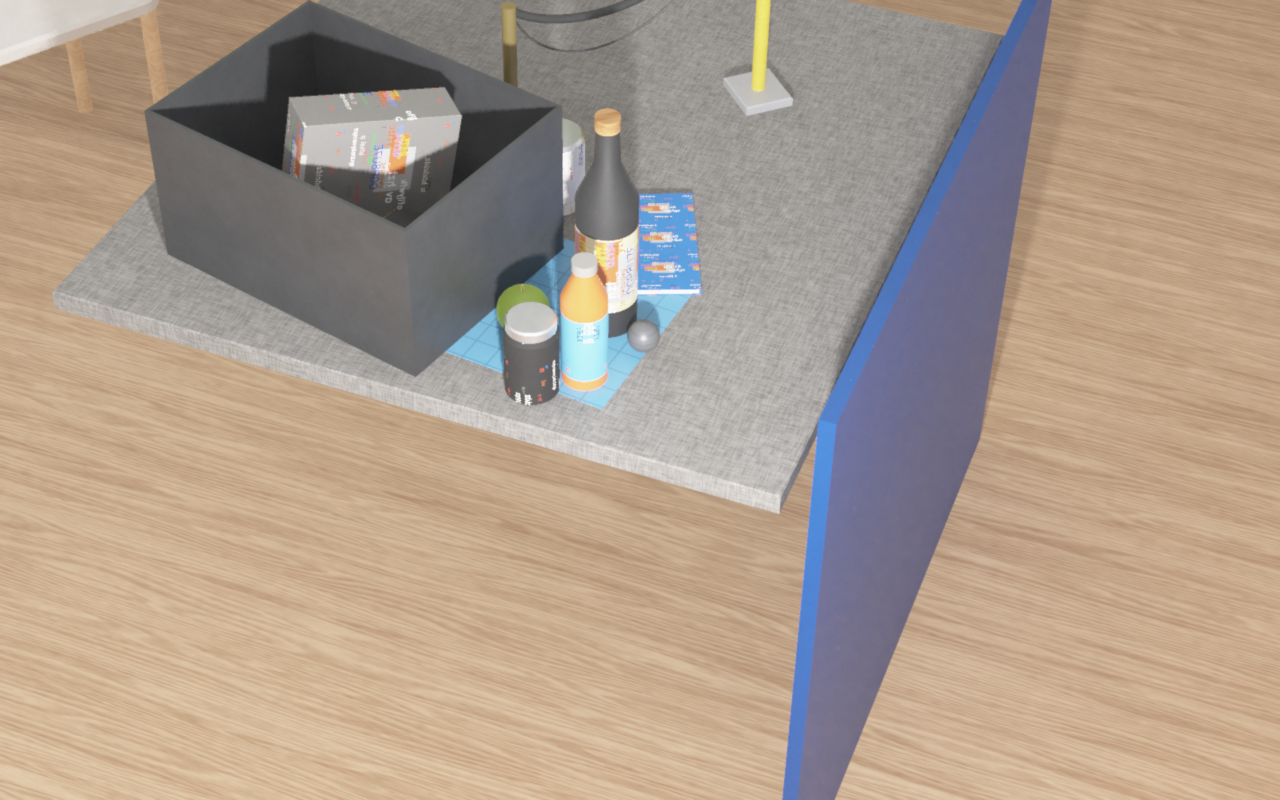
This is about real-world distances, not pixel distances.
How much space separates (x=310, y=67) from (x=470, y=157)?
0.257m

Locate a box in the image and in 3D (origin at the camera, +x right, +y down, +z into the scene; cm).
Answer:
[375,147], at (-31.5, -30.1, 266.0)

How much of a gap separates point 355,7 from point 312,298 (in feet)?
2.344

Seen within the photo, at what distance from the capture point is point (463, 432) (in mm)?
3734

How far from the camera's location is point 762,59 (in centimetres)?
304.0

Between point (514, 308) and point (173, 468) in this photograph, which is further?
point (173, 468)

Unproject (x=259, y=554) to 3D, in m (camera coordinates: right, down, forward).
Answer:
(-0.601, 0.244, 3.522)

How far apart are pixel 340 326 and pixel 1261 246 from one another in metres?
2.107

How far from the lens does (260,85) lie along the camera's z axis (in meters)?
2.829

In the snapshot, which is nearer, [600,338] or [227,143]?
[600,338]

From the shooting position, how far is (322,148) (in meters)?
2.630

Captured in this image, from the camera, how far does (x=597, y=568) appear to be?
11.518 feet

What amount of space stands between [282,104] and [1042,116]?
6.577 feet

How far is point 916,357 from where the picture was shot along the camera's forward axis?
2.822 m

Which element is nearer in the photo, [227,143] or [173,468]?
[227,143]

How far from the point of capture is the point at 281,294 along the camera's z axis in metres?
2.718

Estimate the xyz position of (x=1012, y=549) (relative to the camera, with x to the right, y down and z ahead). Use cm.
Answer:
(59.4, 23.8, 355.5)

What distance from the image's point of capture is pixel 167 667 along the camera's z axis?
3348 millimetres
